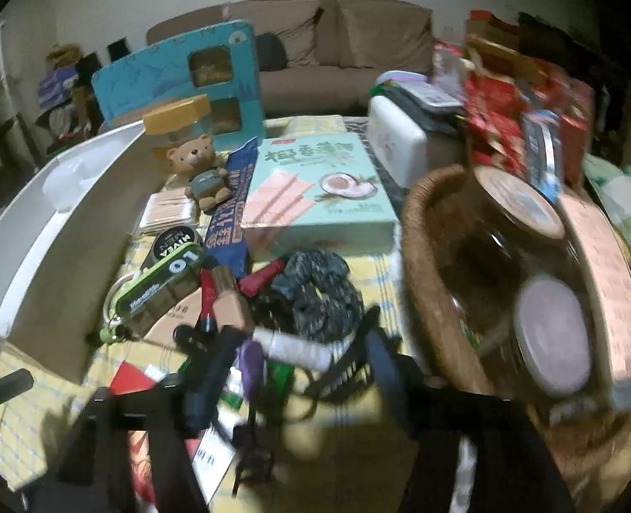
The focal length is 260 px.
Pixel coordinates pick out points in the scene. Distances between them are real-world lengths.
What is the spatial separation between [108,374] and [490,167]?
369mm

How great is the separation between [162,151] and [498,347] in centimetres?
41.5

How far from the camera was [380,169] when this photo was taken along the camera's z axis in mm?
346

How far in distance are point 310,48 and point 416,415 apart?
152.2cm

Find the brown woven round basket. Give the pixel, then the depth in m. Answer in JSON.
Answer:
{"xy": [427, 277], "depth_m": 0.141}

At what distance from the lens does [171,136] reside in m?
0.27

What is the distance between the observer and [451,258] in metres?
0.21

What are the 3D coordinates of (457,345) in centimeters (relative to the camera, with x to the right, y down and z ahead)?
(7.3, 4.5, 11.3)

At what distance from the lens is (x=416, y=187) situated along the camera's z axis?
21.0cm

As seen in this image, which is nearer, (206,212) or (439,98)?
(439,98)

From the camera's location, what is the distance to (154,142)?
27.8 centimetres

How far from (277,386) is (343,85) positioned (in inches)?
41.87

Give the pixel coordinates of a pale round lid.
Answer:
(552, 340)

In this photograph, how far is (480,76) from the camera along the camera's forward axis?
0.17 metres

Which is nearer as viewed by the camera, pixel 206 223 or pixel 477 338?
pixel 477 338

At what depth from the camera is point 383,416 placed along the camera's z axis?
0.15m

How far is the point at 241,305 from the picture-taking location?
0.17m

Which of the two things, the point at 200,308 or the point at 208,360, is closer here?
the point at 208,360

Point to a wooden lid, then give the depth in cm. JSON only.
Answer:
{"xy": [520, 209], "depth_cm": 12.7}

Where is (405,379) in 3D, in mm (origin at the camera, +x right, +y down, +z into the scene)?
(30, 41, 76)
